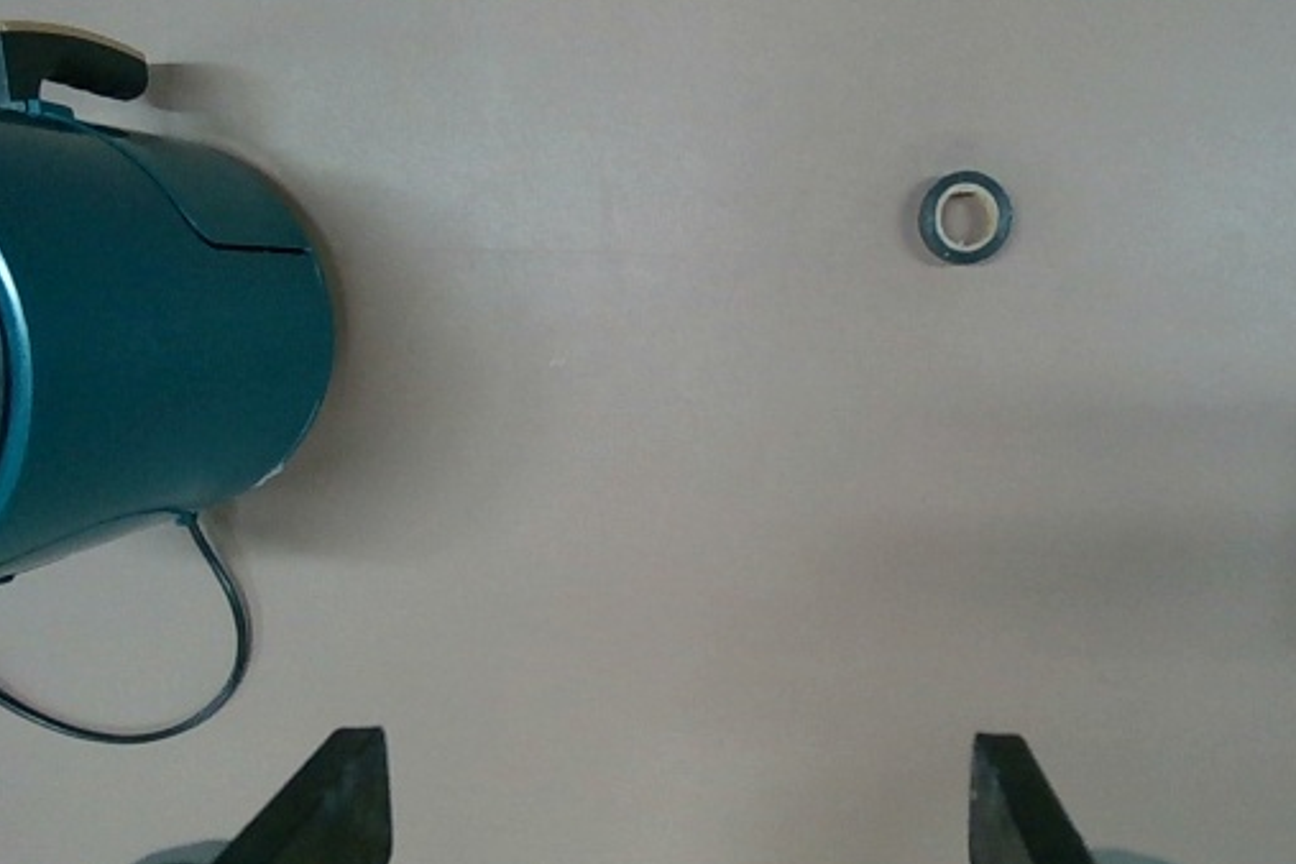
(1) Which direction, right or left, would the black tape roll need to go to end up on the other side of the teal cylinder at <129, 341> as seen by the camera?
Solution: Left
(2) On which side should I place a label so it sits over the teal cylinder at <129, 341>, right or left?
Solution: Left
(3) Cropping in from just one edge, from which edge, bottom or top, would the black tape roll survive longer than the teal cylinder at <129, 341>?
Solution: Bottom
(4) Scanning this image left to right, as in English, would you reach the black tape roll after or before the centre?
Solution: After
